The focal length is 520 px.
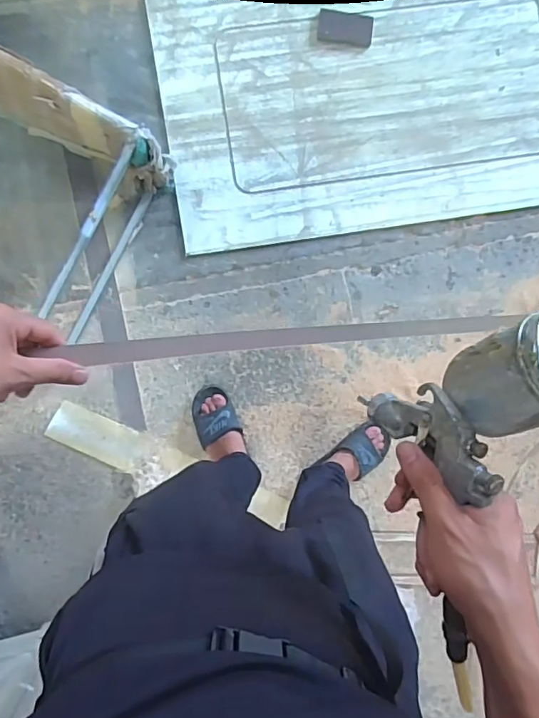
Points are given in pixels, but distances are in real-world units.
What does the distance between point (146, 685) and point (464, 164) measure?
143.0 centimetres

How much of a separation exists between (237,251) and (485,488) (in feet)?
3.59

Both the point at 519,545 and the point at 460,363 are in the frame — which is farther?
the point at 460,363

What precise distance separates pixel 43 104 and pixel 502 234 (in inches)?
46.15

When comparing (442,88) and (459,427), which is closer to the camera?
(459,427)

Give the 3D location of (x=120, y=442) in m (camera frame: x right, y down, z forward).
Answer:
(-0.394, 0.222, 1.376)

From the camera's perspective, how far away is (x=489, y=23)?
1.38m

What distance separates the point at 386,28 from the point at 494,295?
76.2cm

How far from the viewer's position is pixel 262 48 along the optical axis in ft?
4.40

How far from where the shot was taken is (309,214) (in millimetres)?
1370

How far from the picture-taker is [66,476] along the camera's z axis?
138.2 cm

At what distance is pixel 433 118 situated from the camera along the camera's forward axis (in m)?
1.39

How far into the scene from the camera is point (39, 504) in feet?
4.59

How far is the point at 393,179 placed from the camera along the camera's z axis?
1.37m

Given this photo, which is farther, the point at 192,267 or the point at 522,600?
the point at 192,267

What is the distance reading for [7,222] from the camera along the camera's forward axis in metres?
1.34

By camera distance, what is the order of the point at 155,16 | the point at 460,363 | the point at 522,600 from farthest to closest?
1. the point at 155,16
2. the point at 460,363
3. the point at 522,600

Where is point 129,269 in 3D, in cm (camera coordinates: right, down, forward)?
(-36.3, -23.2, 135.0)

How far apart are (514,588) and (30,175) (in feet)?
4.55

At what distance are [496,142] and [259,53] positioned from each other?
67.3 cm

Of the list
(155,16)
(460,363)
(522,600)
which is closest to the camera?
(522,600)

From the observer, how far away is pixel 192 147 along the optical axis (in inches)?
52.34

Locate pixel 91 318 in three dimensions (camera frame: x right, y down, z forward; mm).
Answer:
(-461, -104, 1348)
